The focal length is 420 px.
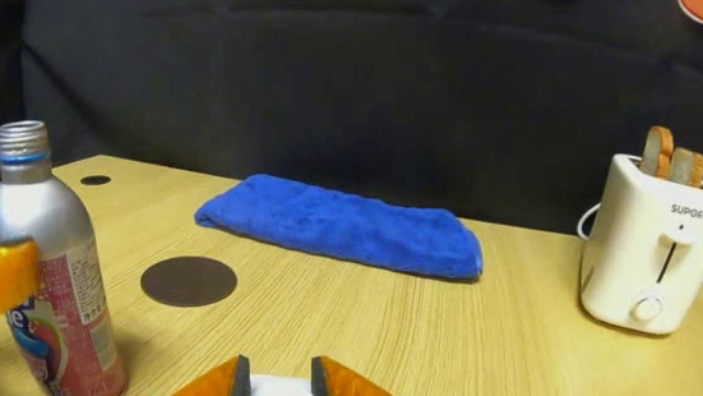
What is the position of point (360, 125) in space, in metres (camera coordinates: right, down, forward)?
(0.014, -0.112, 0.554)

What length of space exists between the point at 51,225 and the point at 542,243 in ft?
1.791

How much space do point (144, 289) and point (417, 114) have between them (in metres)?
0.401

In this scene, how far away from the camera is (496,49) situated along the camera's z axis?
0.451m

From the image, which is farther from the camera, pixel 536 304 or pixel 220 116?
pixel 220 116

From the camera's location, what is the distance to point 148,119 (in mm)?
658

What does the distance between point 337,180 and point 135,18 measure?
0.490 m

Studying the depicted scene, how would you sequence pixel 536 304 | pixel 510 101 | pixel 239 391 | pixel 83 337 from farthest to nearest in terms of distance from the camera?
pixel 510 101 > pixel 536 304 > pixel 83 337 > pixel 239 391

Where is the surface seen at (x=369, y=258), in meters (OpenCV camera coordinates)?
(0.020, 0.074, 0.435)

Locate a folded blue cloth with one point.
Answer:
(342, 226)

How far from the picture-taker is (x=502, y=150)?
1.660 ft

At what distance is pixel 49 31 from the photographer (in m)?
0.651

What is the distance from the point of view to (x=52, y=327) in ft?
0.506

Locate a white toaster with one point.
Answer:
(652,243)

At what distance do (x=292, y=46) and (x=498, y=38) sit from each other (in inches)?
11.02

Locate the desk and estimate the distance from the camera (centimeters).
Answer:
[503, 365], 28.4 centimeters

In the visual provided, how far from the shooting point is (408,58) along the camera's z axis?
494 millimetres

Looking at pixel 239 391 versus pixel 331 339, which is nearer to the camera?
pixel 239 391

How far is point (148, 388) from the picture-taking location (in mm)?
217

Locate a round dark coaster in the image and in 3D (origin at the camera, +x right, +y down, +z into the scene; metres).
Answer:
[186, 280], at (-0.151, 0.089, 0.352)

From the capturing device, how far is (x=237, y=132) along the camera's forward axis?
613 millimetres
